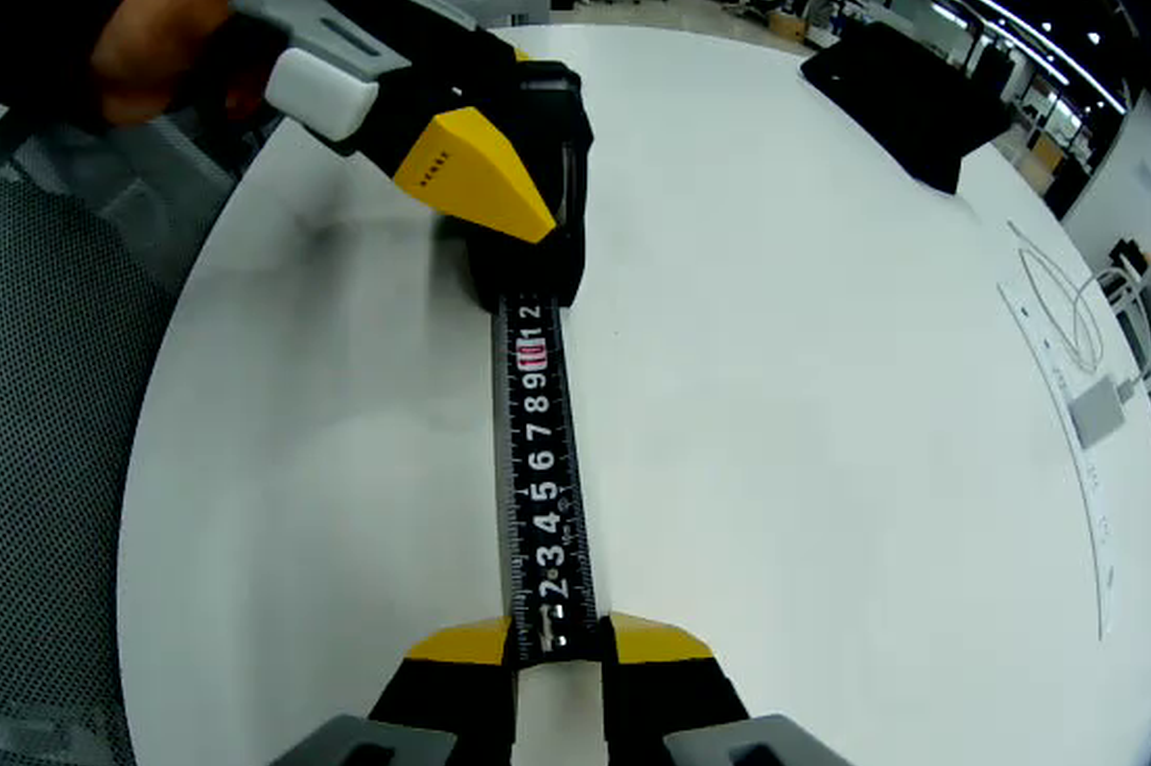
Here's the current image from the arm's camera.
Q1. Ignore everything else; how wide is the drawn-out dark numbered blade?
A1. About 21mm.

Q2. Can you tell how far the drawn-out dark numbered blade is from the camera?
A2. About 112mm.

